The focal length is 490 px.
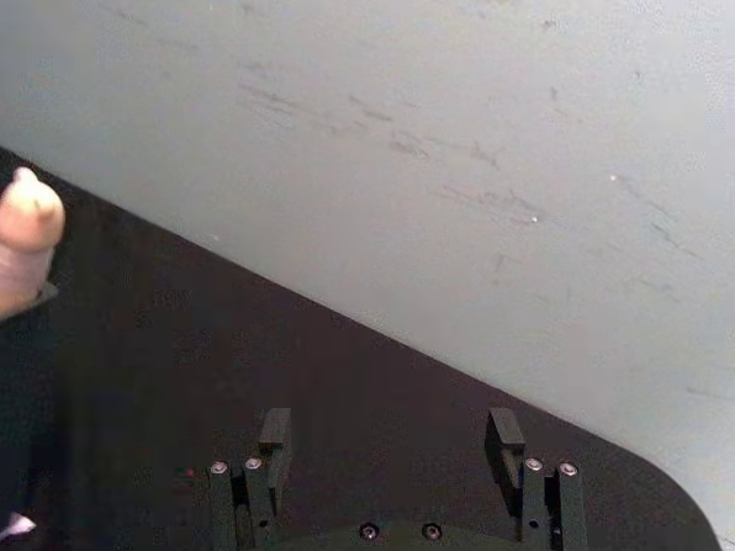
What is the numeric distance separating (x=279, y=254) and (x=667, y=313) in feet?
1.105

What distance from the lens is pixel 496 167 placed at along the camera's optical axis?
0.380 m

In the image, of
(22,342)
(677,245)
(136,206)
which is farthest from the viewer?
(136,206)

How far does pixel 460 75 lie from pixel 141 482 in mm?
350

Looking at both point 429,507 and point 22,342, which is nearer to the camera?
point 22,342

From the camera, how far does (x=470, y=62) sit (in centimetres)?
35.7

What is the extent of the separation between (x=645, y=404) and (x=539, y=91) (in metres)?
0.280

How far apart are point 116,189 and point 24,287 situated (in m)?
0.377

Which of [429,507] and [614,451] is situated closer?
[429,507]

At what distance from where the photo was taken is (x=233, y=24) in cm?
39.8

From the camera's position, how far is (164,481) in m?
0.293

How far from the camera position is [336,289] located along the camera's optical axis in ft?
1.510

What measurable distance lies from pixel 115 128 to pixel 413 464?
16.17 inches

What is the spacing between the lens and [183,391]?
33.9 cm

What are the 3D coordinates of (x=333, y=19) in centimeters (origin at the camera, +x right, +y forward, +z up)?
(-2.6, 37.4, 20.0)

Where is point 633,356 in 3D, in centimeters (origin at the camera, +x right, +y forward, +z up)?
(22.3, 40.6, -6.8)

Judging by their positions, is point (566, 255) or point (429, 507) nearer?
point (429, 507)

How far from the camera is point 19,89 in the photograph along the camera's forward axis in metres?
0.481

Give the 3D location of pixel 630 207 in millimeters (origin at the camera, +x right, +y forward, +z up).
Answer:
(198, 363, 51)

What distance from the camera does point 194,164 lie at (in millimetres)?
456

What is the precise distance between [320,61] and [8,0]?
0.315 metres

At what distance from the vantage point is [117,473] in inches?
11.30

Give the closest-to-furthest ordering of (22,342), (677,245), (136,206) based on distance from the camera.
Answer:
(22,342) → (677,245) → (136,206)
